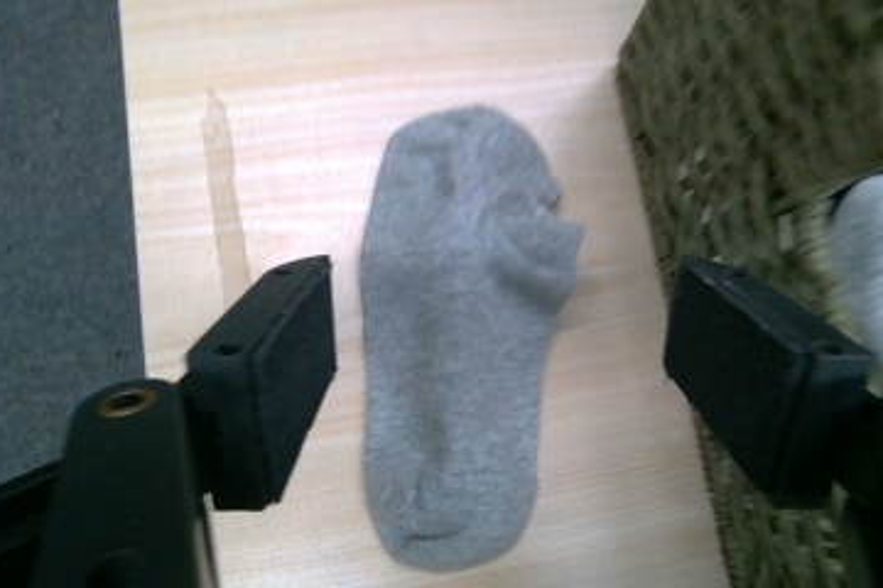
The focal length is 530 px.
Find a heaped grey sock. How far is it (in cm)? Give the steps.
Position in the image: (469, 246)
Edges: (366, 322), (542, 355)
Size in the image = sqrt((542 - 366)^2 + (355 - 322)^2) = 179 px
Real size ≈ 6.1 cm
Distance from the camera = focal length * real size / size in the image = 530 * 6.1 / 179 = 18.1 cm
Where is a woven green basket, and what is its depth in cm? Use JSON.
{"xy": [776, 101], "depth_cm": 12.6}
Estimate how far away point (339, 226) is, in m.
0.190
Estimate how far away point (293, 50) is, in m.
0.202
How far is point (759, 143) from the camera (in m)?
0.135
